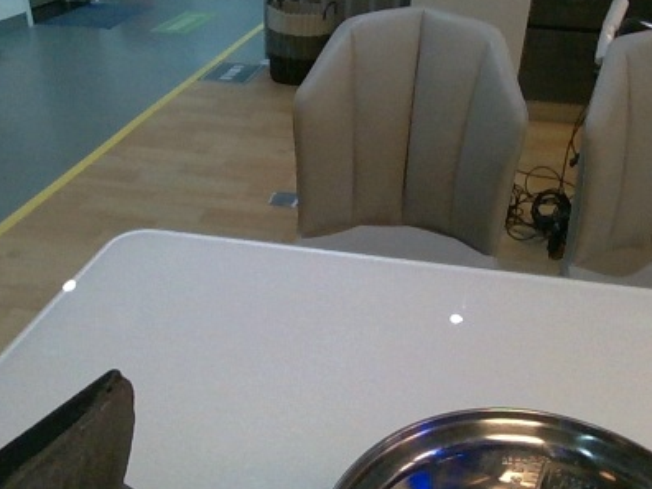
Given 100cm, is pixel column 297, row 443 nearer the camera than that?
a. No
b. Yes
-> b
How far are pixel column 344, row 221 and pixel column 265, row 346 from each other?
a. 85.5cm
b. 31.0cm
c. 51.4cm
-> a
Next: pixel column 344, row 221 or pixel column 125, row 349, which is closer to the camera?
a. pixel column 344, row 221
b. pixel column 125, row 349
-> b
what depth is pixel column 22, row 484 at
a. 3.9cm
b. 7.3cm
-> b
